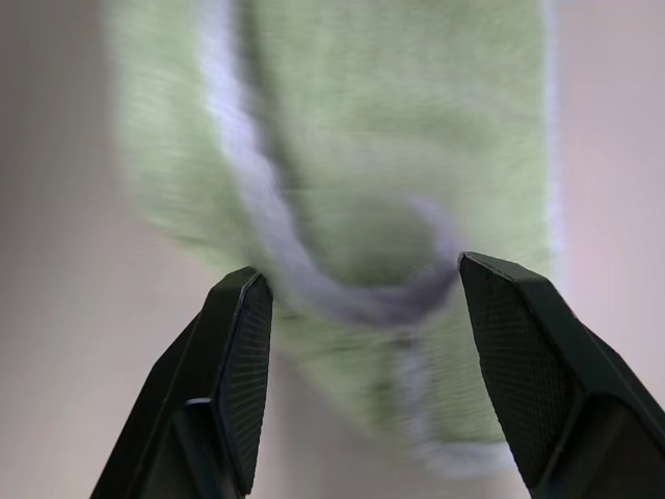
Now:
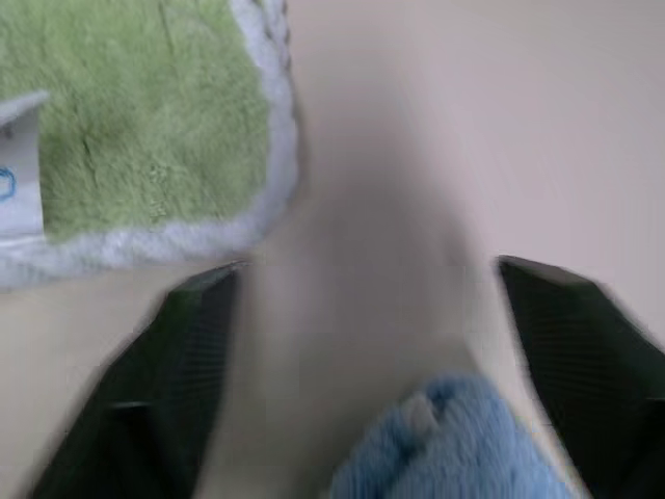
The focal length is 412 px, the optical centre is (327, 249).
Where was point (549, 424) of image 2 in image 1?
on the gripper
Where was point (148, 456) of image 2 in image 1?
on the gripper
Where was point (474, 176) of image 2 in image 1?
out of view
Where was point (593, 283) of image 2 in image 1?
on the gripper
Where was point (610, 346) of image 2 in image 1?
on the gripper
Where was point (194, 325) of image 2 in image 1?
on the gripper
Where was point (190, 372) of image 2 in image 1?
on the gripper
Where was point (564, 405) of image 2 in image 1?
on the gripper
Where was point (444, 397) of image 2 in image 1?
on the gripper
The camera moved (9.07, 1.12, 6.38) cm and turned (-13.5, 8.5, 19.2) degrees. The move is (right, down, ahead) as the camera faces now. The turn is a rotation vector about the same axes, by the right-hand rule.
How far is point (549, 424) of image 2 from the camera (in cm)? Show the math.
In image 1: it moves with the camera, so can't triangulate
Estimated depth ≈ 7.7 cm
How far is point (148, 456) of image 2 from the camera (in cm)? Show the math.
In image 1: it moves with the camera, so can't triangulate
Estimated depth ≈ 6.1 cm
